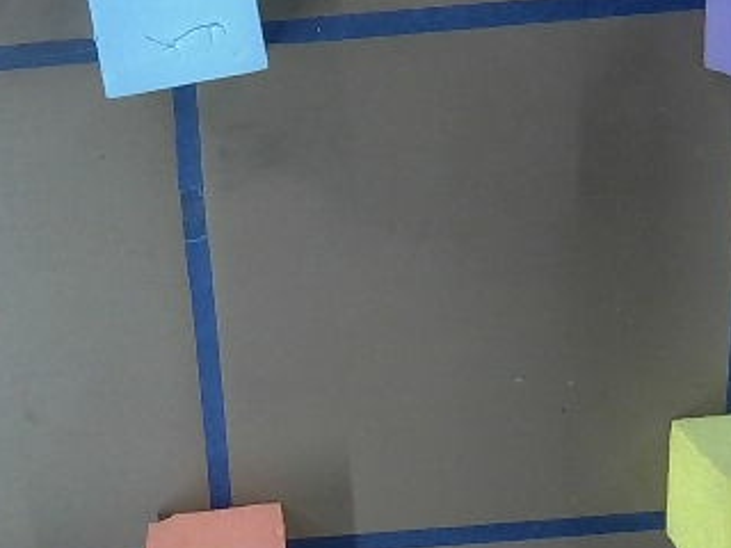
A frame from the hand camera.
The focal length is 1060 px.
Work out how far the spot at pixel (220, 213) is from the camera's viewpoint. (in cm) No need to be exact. 45 centimetres.
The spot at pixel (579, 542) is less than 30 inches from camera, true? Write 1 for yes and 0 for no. 1
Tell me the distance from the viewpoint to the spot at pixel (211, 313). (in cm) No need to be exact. 46 centimetres.
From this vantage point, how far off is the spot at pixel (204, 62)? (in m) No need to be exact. 0.37 metres.
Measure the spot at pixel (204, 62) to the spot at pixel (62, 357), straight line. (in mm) 162 millimetres.
